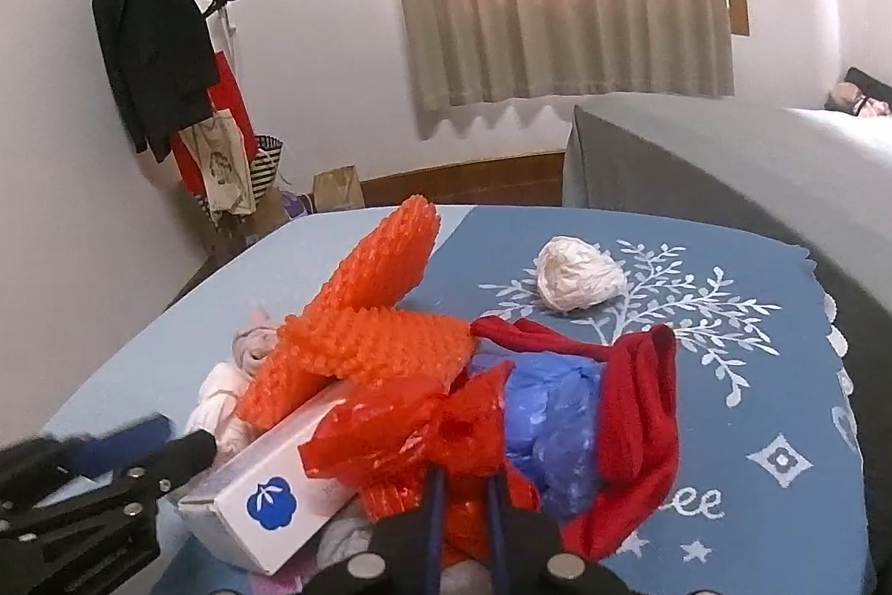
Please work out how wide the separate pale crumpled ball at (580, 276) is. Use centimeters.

5.9 cm wide.

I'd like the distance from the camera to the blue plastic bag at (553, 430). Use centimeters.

Maybe 16.6 cm.

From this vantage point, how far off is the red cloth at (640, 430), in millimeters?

About 148 mm from the camera.

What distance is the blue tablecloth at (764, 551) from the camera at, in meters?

About 0.145 m from the camera.

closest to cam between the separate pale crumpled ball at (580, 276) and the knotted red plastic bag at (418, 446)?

It's the knotted red plastic bag.

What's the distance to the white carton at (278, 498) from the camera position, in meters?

That's 0.133 m.

